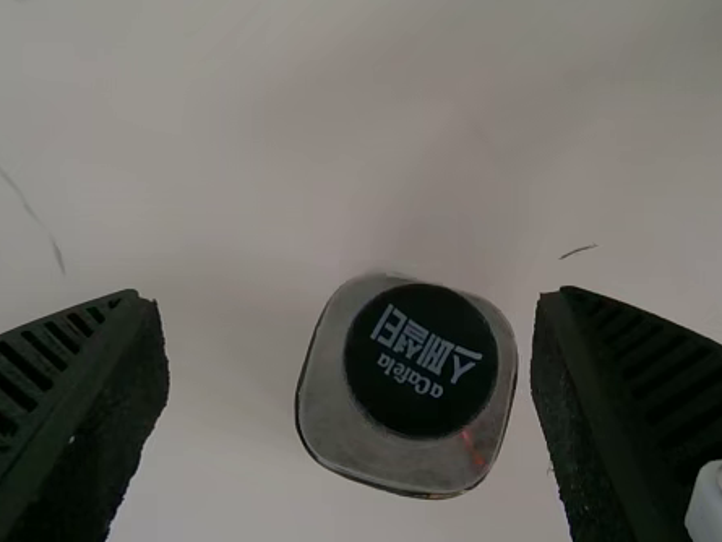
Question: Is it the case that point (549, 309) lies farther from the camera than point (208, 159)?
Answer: no

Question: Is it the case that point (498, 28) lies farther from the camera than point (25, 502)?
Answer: yes

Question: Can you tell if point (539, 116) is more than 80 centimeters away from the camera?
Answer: no

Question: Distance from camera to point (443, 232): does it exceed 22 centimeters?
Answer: yes

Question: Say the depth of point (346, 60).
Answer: roughly 36.1 centimeters

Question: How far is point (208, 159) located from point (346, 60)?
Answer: roughly 9.7 centimeters

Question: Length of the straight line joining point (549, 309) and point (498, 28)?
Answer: roughly 29.9 centimeters

